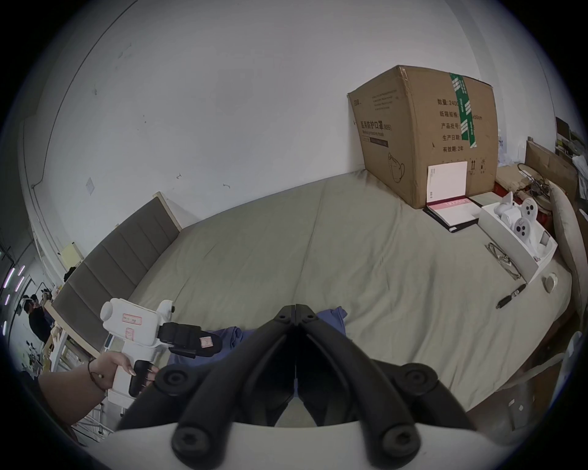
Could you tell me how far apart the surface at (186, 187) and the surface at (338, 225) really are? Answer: ~1.142 m
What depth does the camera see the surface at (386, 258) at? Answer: ~0.411 m
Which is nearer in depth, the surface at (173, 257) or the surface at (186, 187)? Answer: the surface at (173, 257)
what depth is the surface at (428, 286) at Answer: ~0.299 m
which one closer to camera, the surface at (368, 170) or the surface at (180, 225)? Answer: the surface at (368, 170)
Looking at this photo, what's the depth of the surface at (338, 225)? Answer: ~0.593 m
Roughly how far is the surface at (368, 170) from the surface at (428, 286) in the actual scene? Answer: ~0.872 m
